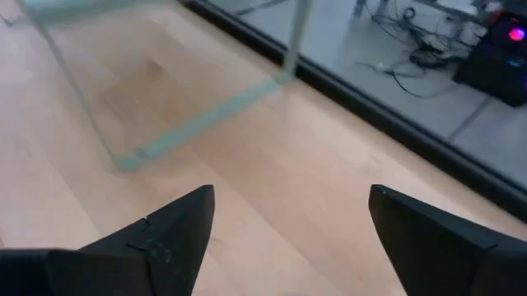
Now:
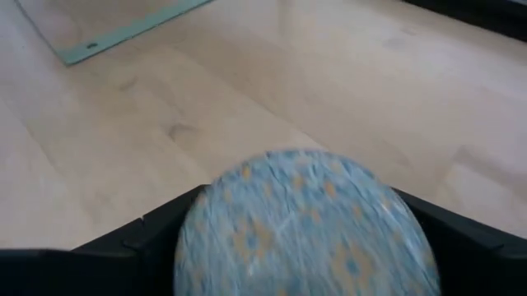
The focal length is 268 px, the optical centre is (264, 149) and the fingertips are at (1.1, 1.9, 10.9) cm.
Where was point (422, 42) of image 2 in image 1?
[385, 170]
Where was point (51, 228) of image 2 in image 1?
out of view
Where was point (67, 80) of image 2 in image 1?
[124, 186]
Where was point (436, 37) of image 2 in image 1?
[396, 167]
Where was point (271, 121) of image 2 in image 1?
[276, 238]
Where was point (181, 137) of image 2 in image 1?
[214, 250]
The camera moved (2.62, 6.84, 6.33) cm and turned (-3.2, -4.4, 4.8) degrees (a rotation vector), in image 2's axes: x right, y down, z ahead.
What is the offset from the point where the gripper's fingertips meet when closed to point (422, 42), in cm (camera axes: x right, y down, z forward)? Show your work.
Same point in image 1: (385, 170)
Lens distortion: small
Corrected for the turn = (385, 170) rotated by (3.2, 4.4, -4.8) degrees = (411, 144)
Shift in y = 144 - 42 = 102 px
Pixels from centre = 144 - 149 = -5 px
Depth = (focal length * move down - pixels from centre * move ahead) / shift = (268 * 6.84 - (-5) * 6.33) / 102 = (1833.12 - (-31.65)) / 102 = 1864.77 / 102 = 18.3 cm
Right of the camera: about 11.0 cm
Down from the camera: about -7.4 cm
From the fingertips = (right, down, depth) - fingertips = (11.0, -7.4, 18.3) - (1.1, 1.9, 10.9) = (9.9, -9.3, 7.4) cm
Between the fingers? no
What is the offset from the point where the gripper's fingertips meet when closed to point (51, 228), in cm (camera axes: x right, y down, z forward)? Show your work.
Same point in image 1: out of view, so can't triangulate
Depth: about 10.8 cm
Right of the camera: about -8.7 cm
Down from the camera: about 3.3 cm
From the fingertips = (right, down, depth) - fingertips = (-8.7, 3.3, 10.8) - (1.1, 1.9, 10.9) = (-9.8, 1.4, -0.1) cm
Between the fingers? no
